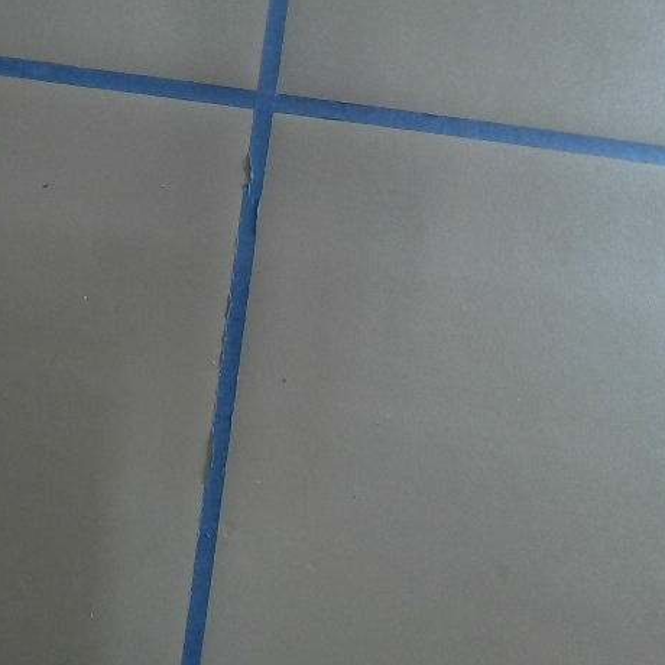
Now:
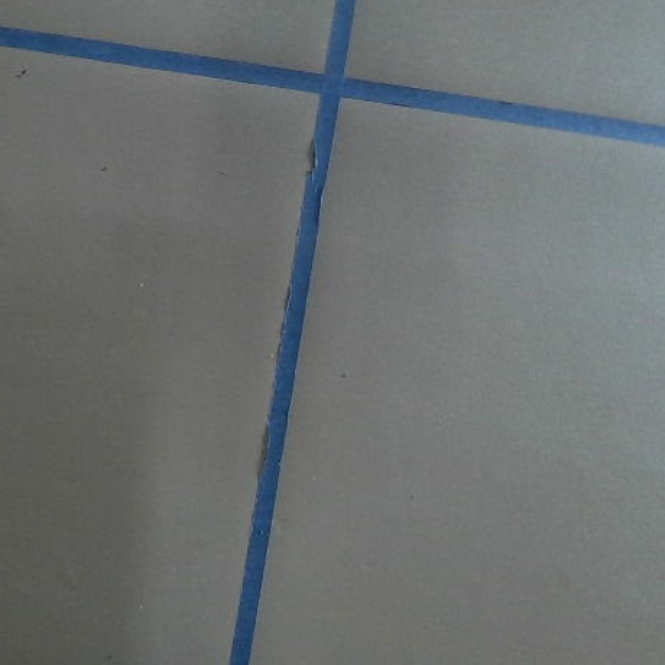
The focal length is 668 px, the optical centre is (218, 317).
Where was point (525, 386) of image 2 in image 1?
[458, 385]
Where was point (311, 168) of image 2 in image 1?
[247, 181]
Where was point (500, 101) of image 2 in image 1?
[426, 114]
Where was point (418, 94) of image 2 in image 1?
[347, 108]
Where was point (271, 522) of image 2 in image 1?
[217, 526]
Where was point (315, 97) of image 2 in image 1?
[249, 113]
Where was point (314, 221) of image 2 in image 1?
[251, 232]
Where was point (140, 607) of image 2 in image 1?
[92, 615]
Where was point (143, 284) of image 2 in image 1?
[87, 296]
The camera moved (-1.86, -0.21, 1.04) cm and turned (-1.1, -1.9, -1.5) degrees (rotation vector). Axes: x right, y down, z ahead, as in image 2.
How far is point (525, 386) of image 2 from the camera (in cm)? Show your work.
Match in image 1: (458, 385)
Lens distortion: small
Corrected for the turn = (458, 385) rotated by (1.1, 1.9, 1.5) degrees = (481, 379)
Disparity in x = 481 - 525 = -44 px
Pixels from centre = 481 - 218 = 263 px
Depth = (focal length × move right - pixels from centre × move ahead) / disparity = (668 × (-1.86) - 263 × 1.04) / (-44) = (-1242.48 - 273.52) / (-44) = -1516 / (-44) = 34.5 cm
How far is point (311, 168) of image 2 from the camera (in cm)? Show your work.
Match in image 1: (247, 181)
Lens distortion: small
Corrected for the turn = (247, 181) rotated by (1.1, 1.9, 1.5) degrees = (273, 168)
Disparity in x = 273 - 311 = -38 px
Pixels from centre = 273 - 218 = 55 px
Depth = (focal length × move right - pixels from centre × move ahead) / disparity = (668 × (-1.86) - 55 × 1.04) / (-38) = (-1242.48 - 57.2) / (-38) = -1299.68 / (-38) = 34.2 cm
